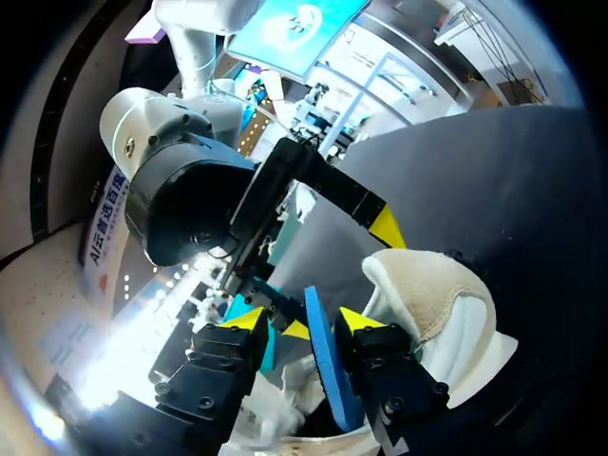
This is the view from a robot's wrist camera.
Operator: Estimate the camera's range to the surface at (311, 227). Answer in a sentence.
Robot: The distance between the camera and the surface at (311, 227) comes out to 789 mm.
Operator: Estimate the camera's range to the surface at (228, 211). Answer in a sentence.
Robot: The distance between the camera and the surface at (228, 211) comes out to 126 mm.
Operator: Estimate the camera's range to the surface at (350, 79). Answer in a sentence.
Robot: The distance between the camera and the surface at (350, 79) comes out to 1071 mm.
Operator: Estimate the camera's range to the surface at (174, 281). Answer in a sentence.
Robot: The distance between the camera and the surface at (174, 281) comes out to 5491 mm.
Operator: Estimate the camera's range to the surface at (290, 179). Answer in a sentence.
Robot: The distance between the camera and the surface at (290, 179) comes out to 122 mm.
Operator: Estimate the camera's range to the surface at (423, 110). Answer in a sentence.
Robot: The distance between the camera and the surface at (423, 110) comes out to 1748 mm.
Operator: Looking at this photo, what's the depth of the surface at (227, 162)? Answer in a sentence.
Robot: Looking through the camera, the surface at (227, 162) is about 102 mm away.
